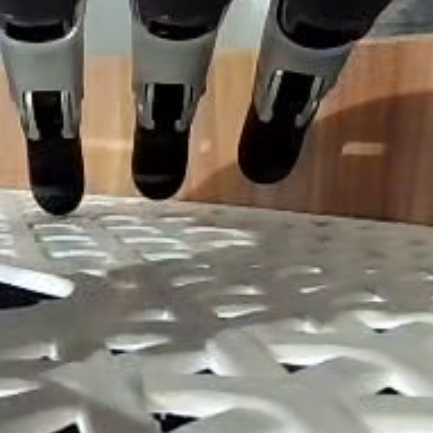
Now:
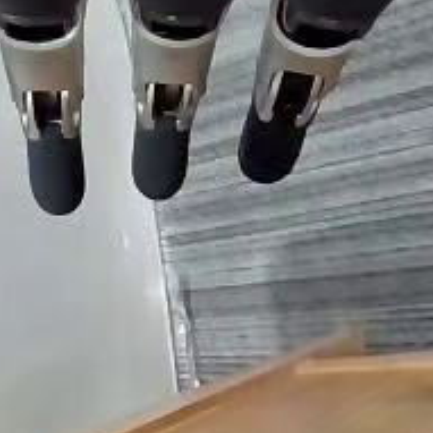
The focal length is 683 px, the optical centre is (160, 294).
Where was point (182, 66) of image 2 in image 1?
on the gripper
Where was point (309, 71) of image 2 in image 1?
on the gripper
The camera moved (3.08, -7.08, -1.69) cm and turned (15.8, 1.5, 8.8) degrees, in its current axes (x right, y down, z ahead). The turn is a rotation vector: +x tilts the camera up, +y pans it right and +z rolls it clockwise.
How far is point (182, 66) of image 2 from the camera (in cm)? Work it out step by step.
In image 1: it moves with the camera, so can't triangulate
Estimated depth ≈ 13.2 cm
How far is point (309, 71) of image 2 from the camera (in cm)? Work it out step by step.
In image 1: it moves with the camera, so can't triangulate
Estimated depth ≈ 13.6 cm
